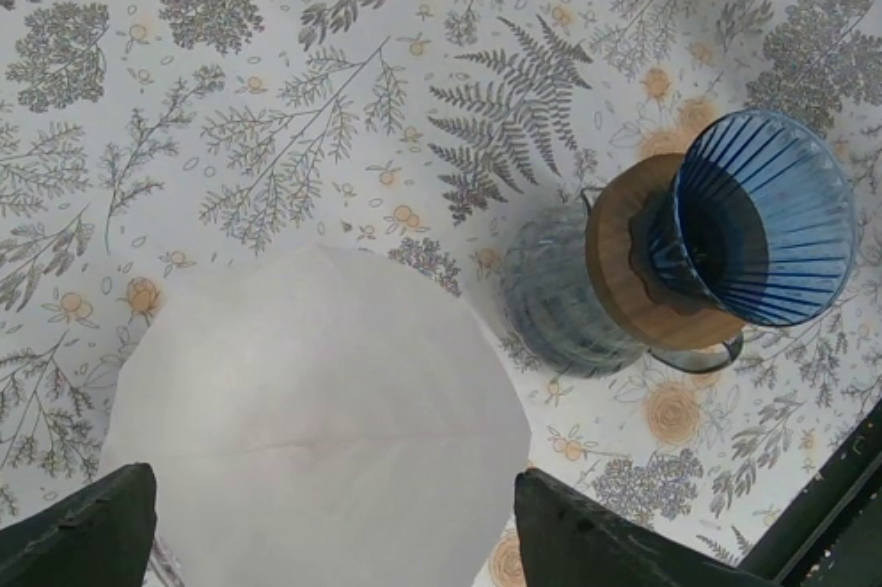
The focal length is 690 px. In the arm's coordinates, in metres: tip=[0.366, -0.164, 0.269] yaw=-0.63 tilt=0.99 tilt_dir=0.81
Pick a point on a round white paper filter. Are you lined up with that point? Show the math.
Round white paper filter: pixel (304, 389)
Spot straight below the gripper: (306, 482)
Error right in the picture ~ -0.001 m
Error up in the picture ~ 0.024 m
Picture right, in the arm's axes = (cos(yaw), sin(yaw)) = (cos(-0.63), sin(-0.63)) = (0.808, -0.589)
Picture up, in the arm's axes = (-sin(yaw), cos(yaw)) = (0.589, 0.808)
Move = error right * picture right + error up * picture up = -0.001 * (0.808, -0.589) + 0.024 * (0.589, 0.808) = (0.013, 0.020) m
New position = tip + move = (0.366, -0.164) + (0.013, 0.020) = (0.379, -0.144) m
Distance to move = sqrt(0.013**2 + 0.020**2) = 0.024 m
Lined up (within 0.02 m)? 0.024 >= 0.02, so no
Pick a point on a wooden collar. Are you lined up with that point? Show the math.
Wooden collar: pixel (620, 268)
Spot straight below the gripper: (306, 482)
Error right in the picture ~ 0.171 m
Error up in the picture ~ 0.103 m
Picture right, in the arm's axes = (cos(yaw), sin(yaw)) = (cos(-0.63), sin(-0.63)) = (0.808, -0.589)
Picture up, in the arm's axes = (-sin(yaw), cos(yaw)) = (0.589, 0.808)
Move = error right * picture right + error up * picture up = 0.171 * (0.808, -0.589) + 0.103 * (0.589, 0.808) = (0.199, -0.017) m
New position = tip + move = (0.366, -0.164) + (0.199, -0.017) = (0.565, -0.181) m
Distance to move = sqrt(0.199**2 + (-0.017)**2) = 0.200 m
Lined up (within 0.02 m)? 0.200 >= 0.02, so no
